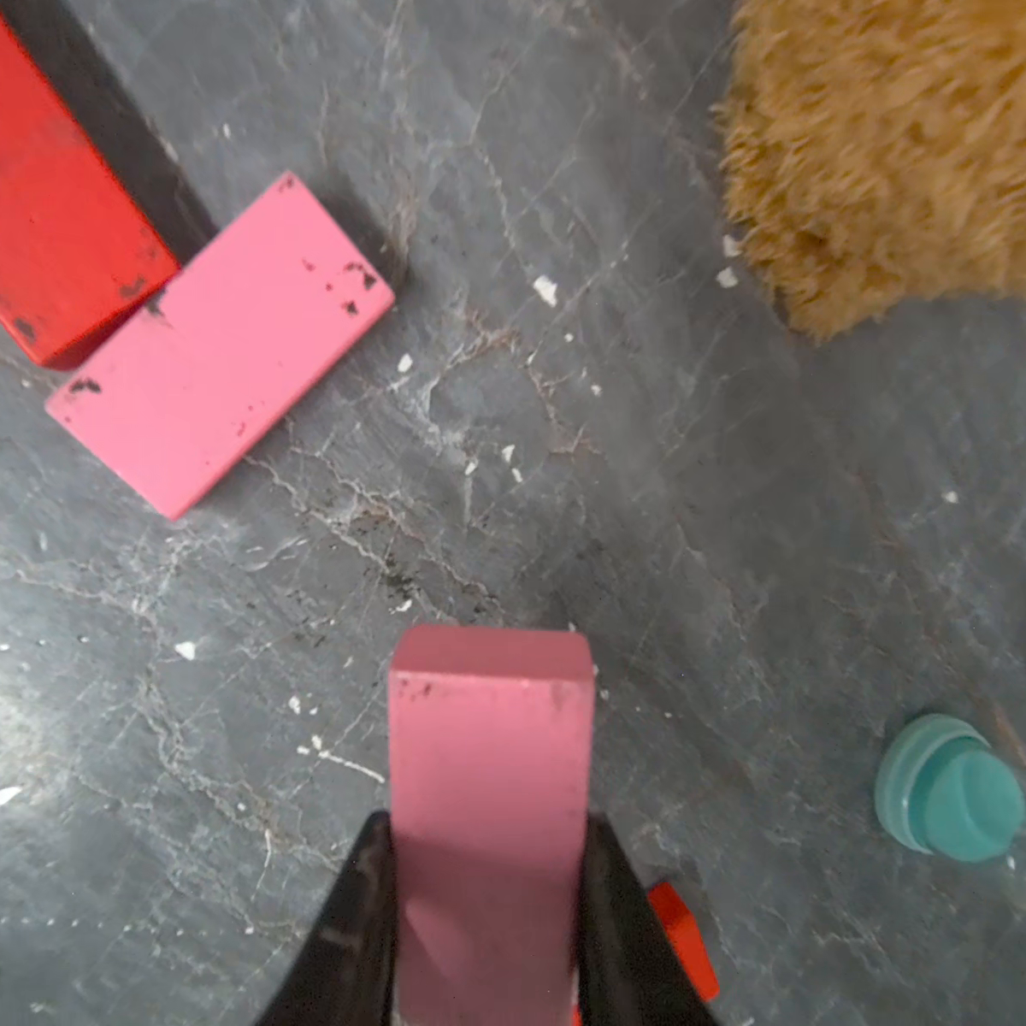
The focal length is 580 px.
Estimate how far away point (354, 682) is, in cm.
13.8
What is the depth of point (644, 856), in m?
0.17
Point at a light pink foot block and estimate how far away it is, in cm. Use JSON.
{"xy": [256, 318], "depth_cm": 11.1}
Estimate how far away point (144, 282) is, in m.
0.10
